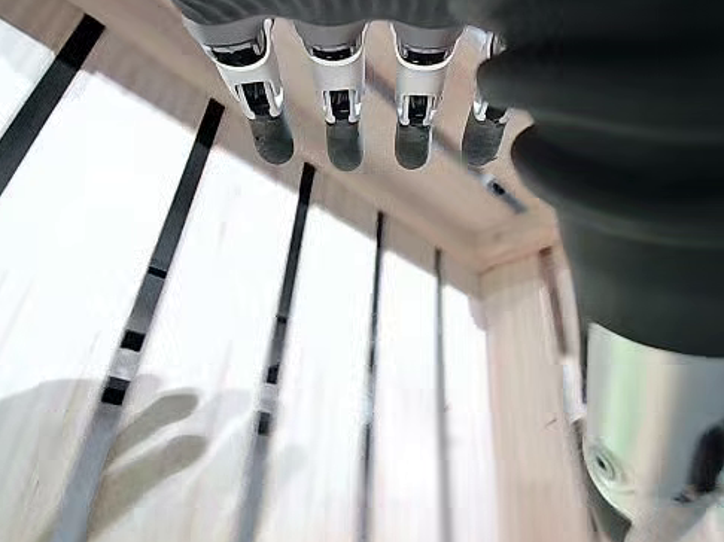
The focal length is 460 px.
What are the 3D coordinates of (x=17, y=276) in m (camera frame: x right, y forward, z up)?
(-0.148, 0.209, -0.002)

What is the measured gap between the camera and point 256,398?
0.872ft

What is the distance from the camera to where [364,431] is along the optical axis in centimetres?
30.8

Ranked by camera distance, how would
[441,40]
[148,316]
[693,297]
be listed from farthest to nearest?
1. [148,316]
2. [441,40]
3. [693,297]

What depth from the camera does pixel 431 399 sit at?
0.360m

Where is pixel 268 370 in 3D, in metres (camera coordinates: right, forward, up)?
(-0.055, 0.277, -0.059)

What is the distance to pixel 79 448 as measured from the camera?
203 millimetres

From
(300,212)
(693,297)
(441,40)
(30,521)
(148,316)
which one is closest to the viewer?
(693,297)

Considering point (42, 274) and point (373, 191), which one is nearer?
point (42, 274)

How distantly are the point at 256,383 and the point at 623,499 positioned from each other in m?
0.211

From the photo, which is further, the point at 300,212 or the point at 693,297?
the point at 300,212

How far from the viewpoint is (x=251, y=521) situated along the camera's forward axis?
24.0 centimetres

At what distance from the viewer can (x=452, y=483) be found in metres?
0.343

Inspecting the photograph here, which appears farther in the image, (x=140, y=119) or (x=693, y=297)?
(x=140, y=119)

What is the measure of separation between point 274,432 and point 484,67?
24.2cm

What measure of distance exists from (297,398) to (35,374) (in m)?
0.132

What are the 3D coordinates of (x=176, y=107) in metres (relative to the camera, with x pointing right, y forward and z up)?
(-0.114, 0.295, 0.101)

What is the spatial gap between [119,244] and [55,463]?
10.3cm

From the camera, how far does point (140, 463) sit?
0.710 feet

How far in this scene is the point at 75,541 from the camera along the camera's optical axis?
0.192 metres

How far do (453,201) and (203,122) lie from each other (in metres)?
0.208

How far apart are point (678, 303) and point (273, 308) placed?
0.824 feet

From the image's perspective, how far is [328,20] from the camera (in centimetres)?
7.9
